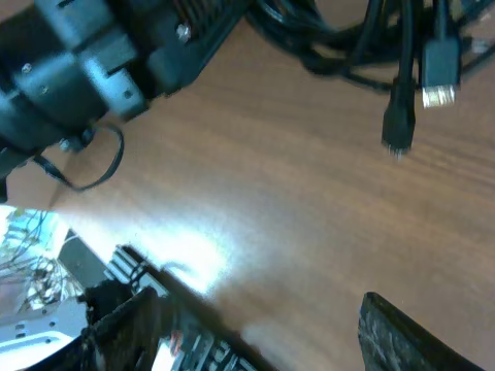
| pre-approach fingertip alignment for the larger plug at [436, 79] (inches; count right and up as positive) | [3, 2] |
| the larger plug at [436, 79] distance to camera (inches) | 6 |
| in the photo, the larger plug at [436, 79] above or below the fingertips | above |
